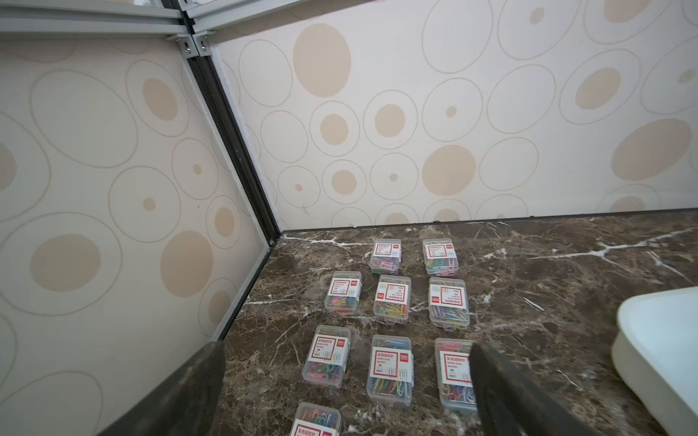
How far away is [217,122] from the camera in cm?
48.5

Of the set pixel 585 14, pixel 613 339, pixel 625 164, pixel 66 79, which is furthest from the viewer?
pixel 625 164

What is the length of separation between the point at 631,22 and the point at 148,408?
63.0 centimetres

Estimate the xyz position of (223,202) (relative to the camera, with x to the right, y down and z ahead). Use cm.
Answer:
(-25.4, -2.8, 50.7)

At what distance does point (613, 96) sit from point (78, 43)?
0.762m

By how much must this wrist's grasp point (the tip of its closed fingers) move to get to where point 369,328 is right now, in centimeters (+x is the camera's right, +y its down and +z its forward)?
(3.5, 10.6, 27.2)

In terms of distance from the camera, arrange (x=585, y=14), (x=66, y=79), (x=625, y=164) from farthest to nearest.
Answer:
(x=625, y=164), (x=585, y=14), (x=66, y=79)

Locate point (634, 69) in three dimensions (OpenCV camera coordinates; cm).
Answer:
(44.8, -21.6, 38.0)

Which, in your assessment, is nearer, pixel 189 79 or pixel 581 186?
pixel 189 79

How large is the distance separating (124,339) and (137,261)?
0.092 metres

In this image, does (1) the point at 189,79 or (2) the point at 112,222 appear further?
(1) the point at 189,79

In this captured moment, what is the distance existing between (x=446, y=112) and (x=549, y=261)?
296 millimetres

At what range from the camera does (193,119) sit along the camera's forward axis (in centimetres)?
44.3

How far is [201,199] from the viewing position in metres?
0.449

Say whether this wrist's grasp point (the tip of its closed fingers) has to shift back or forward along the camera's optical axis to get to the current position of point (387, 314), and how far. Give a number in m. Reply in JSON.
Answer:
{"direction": "forward", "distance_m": 0.265}

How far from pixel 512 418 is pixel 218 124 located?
56.3 cm

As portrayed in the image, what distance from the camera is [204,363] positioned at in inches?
3.23

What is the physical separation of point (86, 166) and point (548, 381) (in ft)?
1.908

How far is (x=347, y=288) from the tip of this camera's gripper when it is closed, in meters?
0.312

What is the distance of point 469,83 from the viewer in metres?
0.422

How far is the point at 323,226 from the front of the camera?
63.0cm

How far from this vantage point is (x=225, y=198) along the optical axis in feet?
1.685

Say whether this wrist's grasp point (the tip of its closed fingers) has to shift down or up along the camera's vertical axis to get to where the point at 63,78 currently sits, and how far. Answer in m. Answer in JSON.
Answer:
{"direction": "up", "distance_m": 0.195}

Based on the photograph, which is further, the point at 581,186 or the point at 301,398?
the point at 581,186

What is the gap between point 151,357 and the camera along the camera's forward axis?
0.347 metres

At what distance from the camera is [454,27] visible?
1.266 feet

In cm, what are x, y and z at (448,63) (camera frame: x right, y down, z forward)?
(17.3, -24.2, 41.1)
